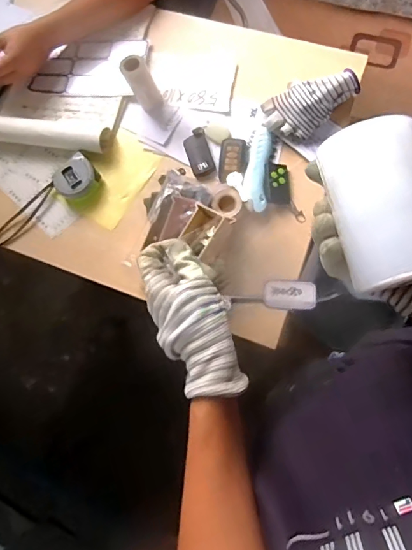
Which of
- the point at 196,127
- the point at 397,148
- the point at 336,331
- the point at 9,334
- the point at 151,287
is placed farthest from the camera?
the point at 9,334

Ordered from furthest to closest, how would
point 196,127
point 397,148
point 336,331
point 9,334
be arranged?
point 9,334
point 196,127
point 336,331
point 397,148

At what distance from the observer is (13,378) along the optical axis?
1.387 m

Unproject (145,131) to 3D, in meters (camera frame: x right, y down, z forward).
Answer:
(-0.100, -0.236, 0.706)

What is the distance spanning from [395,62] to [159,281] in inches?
56.60

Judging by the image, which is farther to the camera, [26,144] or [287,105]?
[26,144]

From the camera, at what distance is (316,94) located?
0.613m

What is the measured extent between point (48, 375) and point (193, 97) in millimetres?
1015

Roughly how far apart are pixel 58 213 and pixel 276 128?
36.5 centimetres

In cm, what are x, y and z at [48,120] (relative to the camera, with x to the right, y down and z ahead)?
(-26.4, -26.0, 73.0)

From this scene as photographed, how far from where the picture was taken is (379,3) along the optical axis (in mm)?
1441

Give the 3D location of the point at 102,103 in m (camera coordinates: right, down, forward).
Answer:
(-0.178, -0.292, 0.728)

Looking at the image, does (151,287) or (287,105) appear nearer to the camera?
(151,287)

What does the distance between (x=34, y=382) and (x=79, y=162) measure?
0.905 m

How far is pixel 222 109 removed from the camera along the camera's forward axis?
2.246 ft

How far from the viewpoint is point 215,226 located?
1.945 ft

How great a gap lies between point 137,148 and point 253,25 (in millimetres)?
1120

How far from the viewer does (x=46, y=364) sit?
4.690ft

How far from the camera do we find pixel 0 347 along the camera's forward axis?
4.564 ft

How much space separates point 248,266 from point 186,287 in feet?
0.874

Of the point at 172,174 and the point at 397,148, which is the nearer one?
the point at 397,148

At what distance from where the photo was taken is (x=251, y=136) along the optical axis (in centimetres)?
66.5

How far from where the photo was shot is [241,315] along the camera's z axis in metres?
0.631
